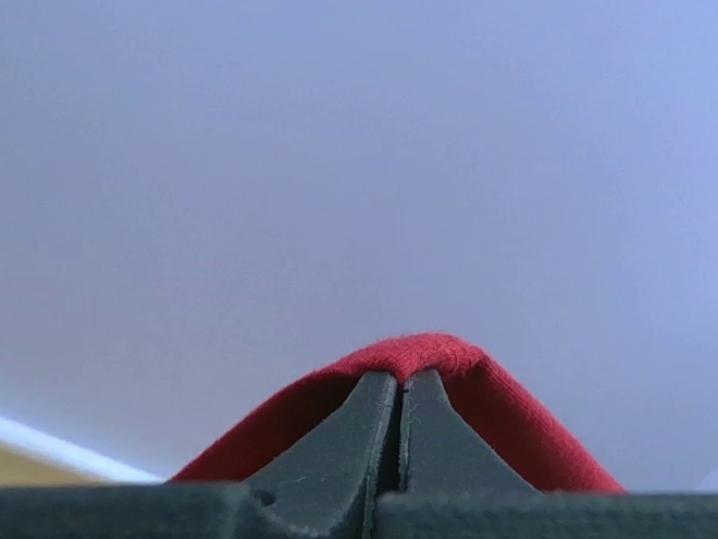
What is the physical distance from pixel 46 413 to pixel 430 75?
22.55 inches

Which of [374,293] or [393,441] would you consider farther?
[374,293]

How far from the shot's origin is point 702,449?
973 mm

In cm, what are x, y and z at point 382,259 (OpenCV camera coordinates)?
(2.8, -1.0, 77.3)

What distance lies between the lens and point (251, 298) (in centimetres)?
78.6

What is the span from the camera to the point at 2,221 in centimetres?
72.1

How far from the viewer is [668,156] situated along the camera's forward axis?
733 millimetres

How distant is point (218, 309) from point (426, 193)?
26.1 cm

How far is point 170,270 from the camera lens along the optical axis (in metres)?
0.76

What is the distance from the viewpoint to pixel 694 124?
71.6cm

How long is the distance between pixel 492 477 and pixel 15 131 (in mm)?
695

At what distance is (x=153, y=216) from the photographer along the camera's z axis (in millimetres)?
729

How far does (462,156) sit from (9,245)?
45.8 cm

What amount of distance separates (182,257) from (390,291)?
0.22m

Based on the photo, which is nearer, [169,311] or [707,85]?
[707,85]

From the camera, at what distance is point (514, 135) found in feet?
2.33

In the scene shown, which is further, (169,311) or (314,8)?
(169,311)

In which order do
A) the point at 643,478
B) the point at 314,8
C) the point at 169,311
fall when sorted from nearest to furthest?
the point at 314,8 → the point at 169,311 → the point at 643,478

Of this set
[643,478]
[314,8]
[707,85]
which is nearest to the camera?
[314,8]

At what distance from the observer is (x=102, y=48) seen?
2.114 ft

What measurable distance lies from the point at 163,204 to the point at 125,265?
8.2 centimetres

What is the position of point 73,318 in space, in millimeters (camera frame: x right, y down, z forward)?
(-299, 52, 781)

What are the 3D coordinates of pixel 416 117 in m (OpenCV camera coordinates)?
(0.058, -0.149, 0.692)
